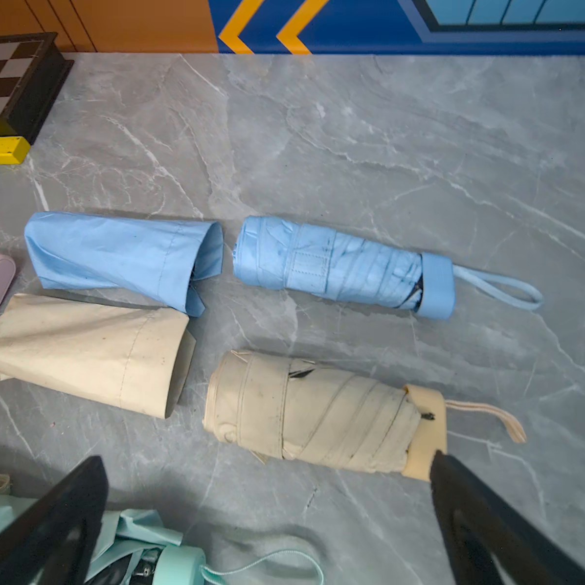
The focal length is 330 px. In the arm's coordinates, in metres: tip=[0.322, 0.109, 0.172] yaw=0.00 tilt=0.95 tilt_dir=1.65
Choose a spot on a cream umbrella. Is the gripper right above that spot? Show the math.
Cream umbrella: pixel (318, 416)
Spot straight below the gripper: (297, 475)
Error right in the picture ≈ 0.016 m
Error up in the picture ≈ 0.031 m
Picture right, in the arm's axes = (cos(yaw), sin(yaw)) = (cos(0.00), sin(0.00)) = (1.000, 0.000)
Picture up, in the arm's axes = (-sin(yaw), cos(yaw)) = (0.000, 1.000)
Move = error right × picture right + error up × picture up = 0.016 × (1.000, 0.000) + 0.031 × (0.000, 1.000) = (0.016, 0.031) m
Target = tip + move = (0.322, 0.109) + (0.016, 0.031) = (0.338, 0.140) m
Distance to move = √(0.016² + 0.031²) = 0.035 m
Lined up (within 0.02 m)? 0.035 ≥ 0.02, so no
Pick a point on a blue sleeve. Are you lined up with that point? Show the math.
Blue sleeve: pixel (121, 254)
Spot straight below the gripper: (297, 475)
Error right in the picture ≈ -0.145 m
Error up in the picture ≈ 0.155 m
Picture right, in the arm's axes = (cos(yaw), sin(yaw)) = (cos(0.00), sin(0.00)) = (1.000, 0.000)
Picture up, in the arm's axes = (-sin(yaw), cos(yaw)) = (0.000, 1.000)
Move = error right × picture right + error up × picture up = -0.145 × (1.000, 0.000) + 0.155 × (0.000, 1.000) = (-0.145, 0.155) m
Target = tip + move = (0.322, 0.109) + (-0.145, 0.155) = (0.177, 0.264) m
Distance to move = √((-0.145)² + 0.155²) = 0.212 m
Lined up (within 0.02 m)? 0.212 ≥ 0.02, so no
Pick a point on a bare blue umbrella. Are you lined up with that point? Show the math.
Bare blue umbrella: pixel (339, 270)
Spot straight below the gripper: (297, 475)
Error right in the picture ≈ 0.038 m
Error up in the picture ≈ 0.133 m
Picture right, in the arm's axes = (cos(yaw), sin(yaw)) = (cos(0.00), sin(0.00)) = (1.000, 0.000)
Picture up, in the arm's axes = (-sin(yaw), cos(yaw)) = (0.000, 1.000)
Move = error right × picture right + error up × picture up = 0.038 × (1.000, 0.000) + 0.133 × (0.000, 1.000) = (0.038, 0.133) m
Target = tip + move = (0.322, 0.109) + (0.038, 0.133) = (0.360, 0.242) m
Distance to move = √(0.038² + 0.133²) = 0.138 m
Lined up (within 0.02 m)? 0.138 ≥ 0.02, so no
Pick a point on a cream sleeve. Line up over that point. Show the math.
Cream sleeve: pixel (79, 350)
Spot straight below the gripper: (297, 475)
Error right in the picture ≈ -0.162 m
Error up in the picture ≈ 0.077 m
Picture right, in the arm's axes = (cos(yaw), sin(yaw)) = (cos(0.00), sin(0.00)) = (1.000, 0.000)
Picture up, in the arm's axes = (-sin(yaw), cos(yaw)) = (0.000, 1.000)
Move = error right × picture right + error up × picture up = -0.162 × (1.000, 0.000) + 0.077 × (0.000, 1.000) = (-0.162, 0.077) m
Target = tip + move = (0.322, 0.109) + (-0.162, 0.077) = (0.160, 0.186) m
Distance to move = √((-0.162)² + 0.077²) = 0.179 m
Lined up to begin with (within 0.02 m)? 0.179 ≥ 0.02, so no
